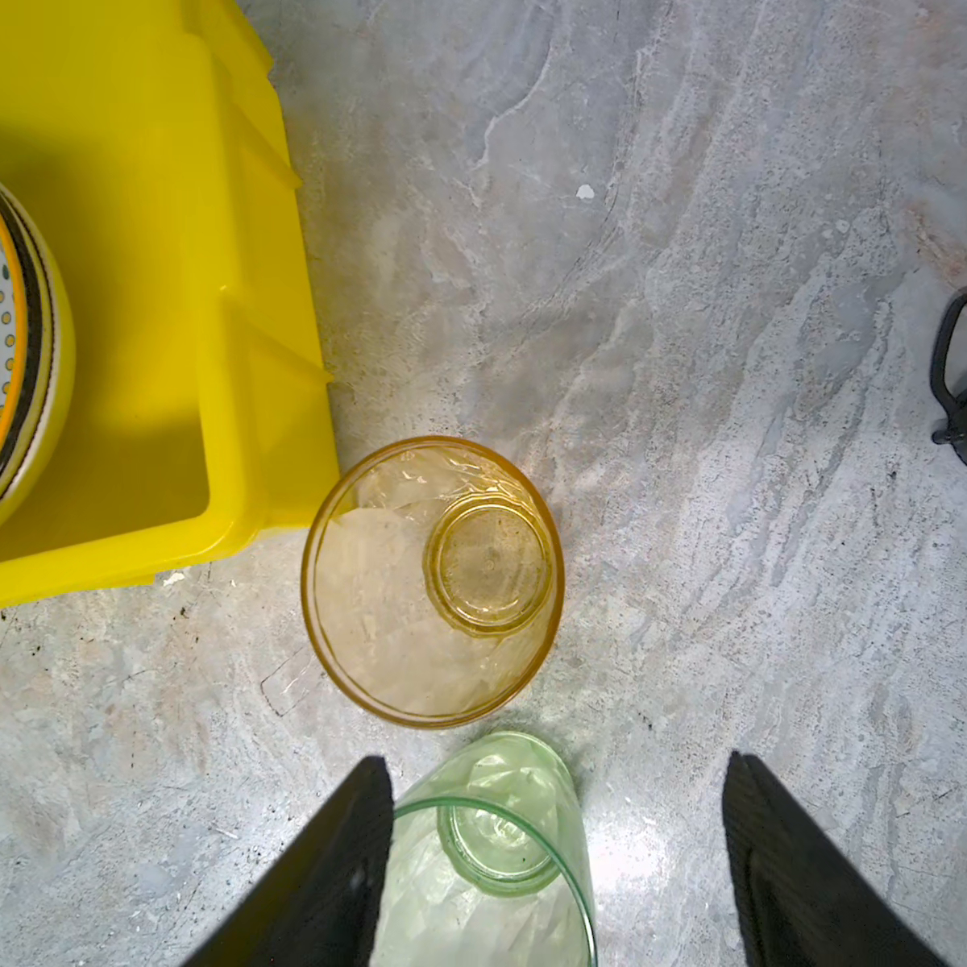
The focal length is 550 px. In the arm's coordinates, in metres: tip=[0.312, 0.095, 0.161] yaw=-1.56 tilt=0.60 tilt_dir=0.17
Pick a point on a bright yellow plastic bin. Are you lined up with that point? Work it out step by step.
Bright yellow plastic bin: at (111, 105)
Going straight down, the gripper lands at: (585, 639)
Offset right in the picture ~ -0.231 m
Offset up in the picture ~ 0.243 m
Picture right, in the arm's axes = (cos(yaw), sin(yaw)) = (cos(-1.56), sin(-1.56)) = (0.011, -1.000)
Picture up, in the arm's axes = (-sin(yaw), cos(yaw)) = (1.000, 0.011)
Move = offset right * picture right + offset up * picture up = -0.231 * (0.011, -1.000) + 0.243 * (1.000, 0.011) = (0.240, 0.234) m
Goal = tip + move = (0.312, 0.095) + (0.240, 0.234) = (0.552, 0.329) m
Distance to move = sqrt(0.240**2 + 0.234**2) = 0.335 m
Lined up (within 0.02 m)? 0.335 >= 0.02, so no
